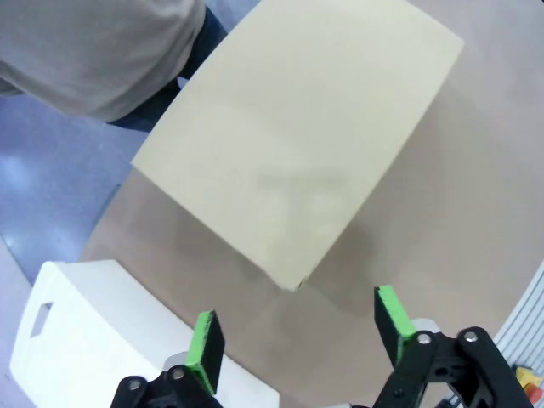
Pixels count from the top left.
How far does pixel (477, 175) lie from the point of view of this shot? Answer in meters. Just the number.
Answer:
0.377
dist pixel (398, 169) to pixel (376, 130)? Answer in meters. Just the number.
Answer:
0.135
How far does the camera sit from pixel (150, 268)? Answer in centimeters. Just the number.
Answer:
42.7
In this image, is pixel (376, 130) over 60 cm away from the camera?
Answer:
Nope.
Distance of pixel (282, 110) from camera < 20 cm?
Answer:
Nope.
